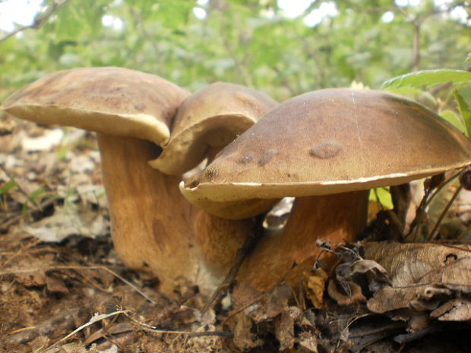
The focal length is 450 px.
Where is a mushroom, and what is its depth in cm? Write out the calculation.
Position in the image: (203, 143)
Endpoints: (206, 288), (215, 83)
Size in the image = sqrt((215 - 206)**2 + (288 - 83)**2) = 205 px
Physical size ~ 10.5 cm
Depth = focal length * physical size / size in the image = 450 * 10.5 / 205 = 23.0 cm
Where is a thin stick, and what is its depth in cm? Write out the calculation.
Position in the image: (176, 332)
Endpoints: (123, 313), (232, 336)
Size in the image = sqrt((232 - 123)**2 + (336 - 313)**2) = 111 px
Physical size ~ 5.1 cm
Depth = focal length * physical size / size in the image = 450 * 5.1 / 111 = 20.7 cm
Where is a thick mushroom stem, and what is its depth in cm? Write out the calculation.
Position in the image: (147, 212)
Endpoints: (111, 135), (178, 279)
Size in the image = sqrt((178 - 111)**2 + (279 - 135)**2) = 159 px
Physical size ~ 9.0 cm
Depth = focal length * physical size / size in the image = 450 * 9.0 / 159 = 25.5 cm
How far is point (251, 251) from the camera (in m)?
0.247
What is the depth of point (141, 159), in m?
0.259
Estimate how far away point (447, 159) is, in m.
0.168
